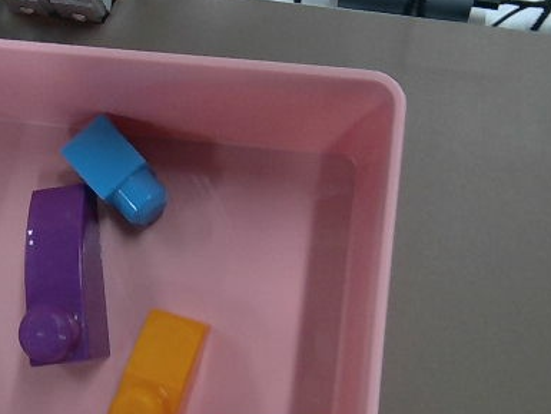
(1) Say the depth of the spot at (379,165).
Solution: 29.9 centimetres
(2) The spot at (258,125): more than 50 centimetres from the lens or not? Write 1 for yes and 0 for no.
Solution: 0
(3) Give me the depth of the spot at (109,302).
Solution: 36.9 centimetres
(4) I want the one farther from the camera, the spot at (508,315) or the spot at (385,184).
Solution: the spot at (508,315)
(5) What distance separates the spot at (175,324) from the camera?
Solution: 34.1 centimetres
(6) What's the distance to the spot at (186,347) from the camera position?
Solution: 33.5 centimetres
